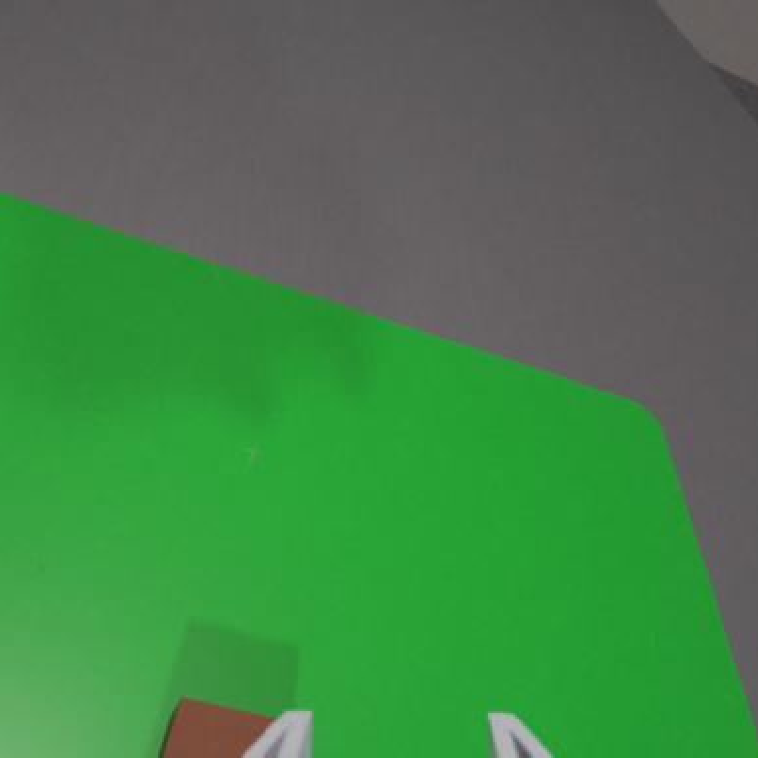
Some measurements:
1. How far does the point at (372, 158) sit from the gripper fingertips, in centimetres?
33.0
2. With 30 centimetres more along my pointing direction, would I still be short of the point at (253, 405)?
no
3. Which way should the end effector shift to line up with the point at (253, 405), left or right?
left
